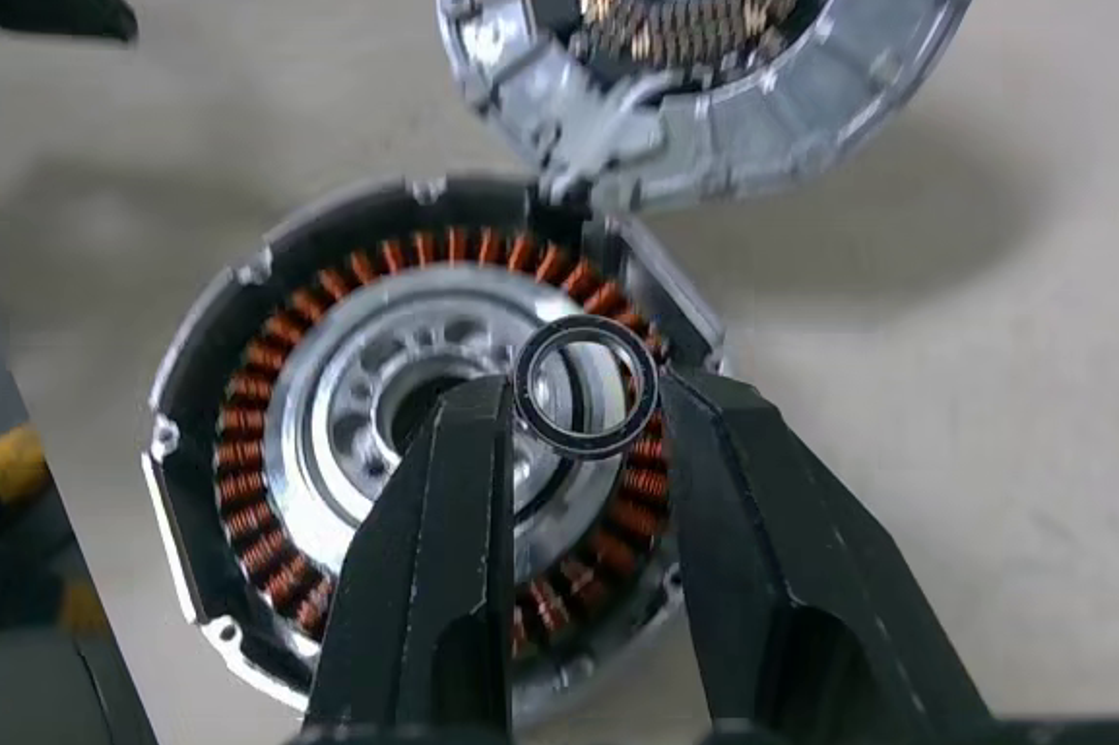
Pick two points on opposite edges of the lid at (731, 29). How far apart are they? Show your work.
Physical size ~ 8.5 cm
Edge pixels: (441, 29), (955, 29)
Size in pixels = 955 - 441 = 514 px
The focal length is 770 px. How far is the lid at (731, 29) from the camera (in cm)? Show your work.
Distance = focal length * physical size / size in pixels = 770 * 8.5 / 514 = 12.7 cm
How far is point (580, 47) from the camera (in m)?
0.135
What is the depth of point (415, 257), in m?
0.137
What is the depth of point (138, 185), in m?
0.186
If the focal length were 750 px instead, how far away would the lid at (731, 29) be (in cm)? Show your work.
Distance = focal length * physical size / size in pixels = 750 * 8.5 / 514 = 12.4 cm
